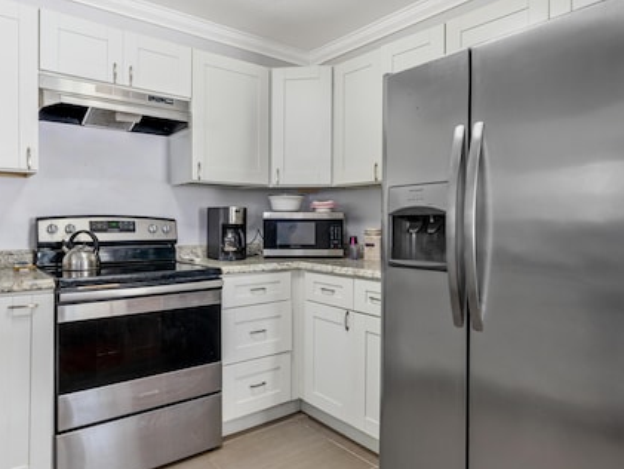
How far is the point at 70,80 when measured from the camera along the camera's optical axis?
2.04 m

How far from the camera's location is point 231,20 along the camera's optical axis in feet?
9.16

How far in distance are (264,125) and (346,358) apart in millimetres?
1536

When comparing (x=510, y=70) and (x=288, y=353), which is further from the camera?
(x=288, y=353)

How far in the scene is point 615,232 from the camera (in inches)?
50.3

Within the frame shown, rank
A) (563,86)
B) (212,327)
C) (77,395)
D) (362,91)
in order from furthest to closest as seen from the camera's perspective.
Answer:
(362,91), (212,327), (77,395), (563,86)

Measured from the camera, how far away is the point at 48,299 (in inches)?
69.2

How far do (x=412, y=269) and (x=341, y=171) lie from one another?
122cm

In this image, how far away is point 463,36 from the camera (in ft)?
7.41

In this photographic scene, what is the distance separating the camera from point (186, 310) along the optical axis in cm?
217

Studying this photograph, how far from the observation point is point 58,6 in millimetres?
2290

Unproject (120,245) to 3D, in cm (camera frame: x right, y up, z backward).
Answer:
(-110, -6, -245)

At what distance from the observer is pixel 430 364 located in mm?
1728

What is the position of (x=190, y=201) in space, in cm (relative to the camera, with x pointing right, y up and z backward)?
(-81, 22, -288)

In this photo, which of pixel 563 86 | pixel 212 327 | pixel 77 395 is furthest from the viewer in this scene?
pixel 212 327

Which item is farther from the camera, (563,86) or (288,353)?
(288,353)

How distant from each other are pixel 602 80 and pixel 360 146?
60.2 inches

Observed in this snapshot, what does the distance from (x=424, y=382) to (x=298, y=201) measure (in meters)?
1.59

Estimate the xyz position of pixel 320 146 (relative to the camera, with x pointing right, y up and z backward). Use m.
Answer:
(0.05, 0.58, -2.90)

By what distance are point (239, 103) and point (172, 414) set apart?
182 centimetres

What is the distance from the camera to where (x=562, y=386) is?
4.56ft

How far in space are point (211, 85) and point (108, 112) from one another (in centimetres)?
62

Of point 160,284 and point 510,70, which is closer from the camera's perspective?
point 510,70
